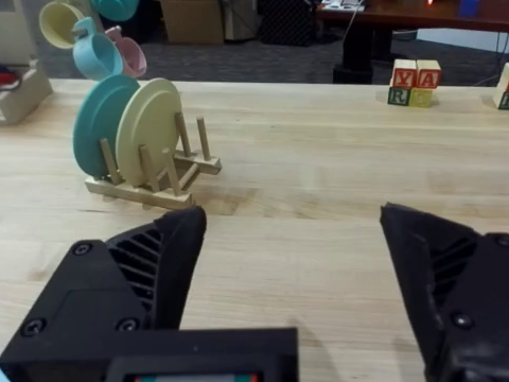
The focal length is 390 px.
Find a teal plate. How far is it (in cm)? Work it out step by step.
Pixel: (97, 125)
Edges: (83, 170), (117, 74)
Apparent span = √((117 − 83)² + (170 − 74)²) = 102 px
True span ≈ 10.3 cm
Distance from the camera = focal length × true span ÷ apparent span = 390 × 10.3 ÷ 102 = 39.4 cm
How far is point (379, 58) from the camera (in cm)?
274.4
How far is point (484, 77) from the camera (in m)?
2.387
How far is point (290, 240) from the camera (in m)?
0.381
